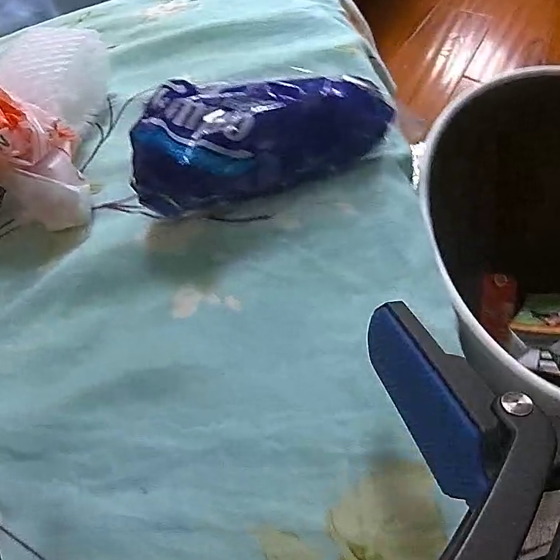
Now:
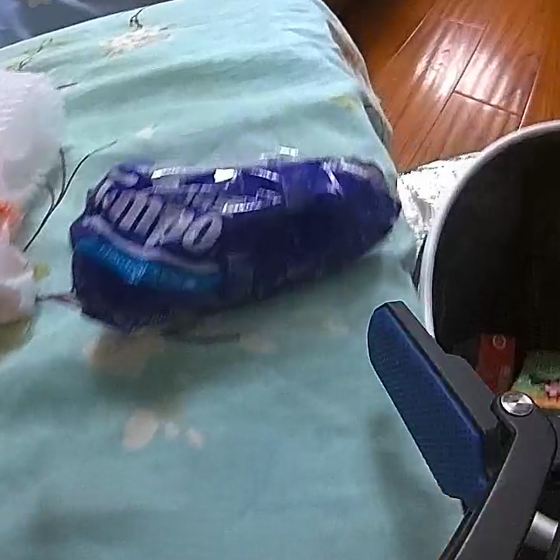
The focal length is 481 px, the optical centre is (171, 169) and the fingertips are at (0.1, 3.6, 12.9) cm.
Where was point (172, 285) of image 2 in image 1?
[215, 169]
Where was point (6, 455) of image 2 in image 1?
[64, 336]
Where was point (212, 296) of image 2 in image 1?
[246, 182]
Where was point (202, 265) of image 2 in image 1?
[239, 152]
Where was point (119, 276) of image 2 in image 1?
[172, 158]
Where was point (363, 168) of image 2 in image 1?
[362, 81]
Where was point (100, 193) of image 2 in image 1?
[157, 98]
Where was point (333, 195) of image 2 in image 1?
[339, 97]
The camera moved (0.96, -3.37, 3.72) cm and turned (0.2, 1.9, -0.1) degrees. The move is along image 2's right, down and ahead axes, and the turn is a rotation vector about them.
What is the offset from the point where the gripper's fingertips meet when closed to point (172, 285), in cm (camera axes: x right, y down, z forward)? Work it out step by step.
Same point in image 1: (215, 169)
Lens distortion: small
With the camera's turn undone = (215, 169) rotated by (-0.2, -1.9, 0.1) degrees = (199, 171)
Disparity in y = 171 - 285 = -114 px
Pixels from centre = 171 - 169 = 2 px
Depth = (focal length * move down - pixels from centre * move ahead) / disparity = (481 * (-3.37) - 2 * 3.72) / (-114) = (-1620.97 - 7.44) / (-114) = -1628.41 / (-114) = 14.3 cm
Right of the camera = (x - centre x) * depth / focal length = (172 - 171) * 14.3 / 481 = 0.0 cm
Down from the camera = (y - centre y) * depth / focal length = (285 - 169) * 14.3 / 481 = 3.4 cm
From the fingertips = (right, down, depth) - fingertips = (0.0, 3.4, 14.3) - (0.1, 3.6, 12.9) = (-0.1, -0.2, 1.4) cm
Would the fingertips close on that exact spot? maybe
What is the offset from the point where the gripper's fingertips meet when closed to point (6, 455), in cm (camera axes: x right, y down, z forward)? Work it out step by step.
Same point in image 1: (64, 336)
Lens distortion: too large to triangulate
Estimated depth ~ 13.9 cm
Right of the camera ~ -5.8 cm
Down from the camera ~ 10.0 cm
From the fingertips = (right, down, depth) - fingertips = (-5.8, 10.0, 13.9) - (0.1, 3.6, 12.9) = (-5.9, 6.4, 1.0) cm
Would the fingertips close on that exact spot? no
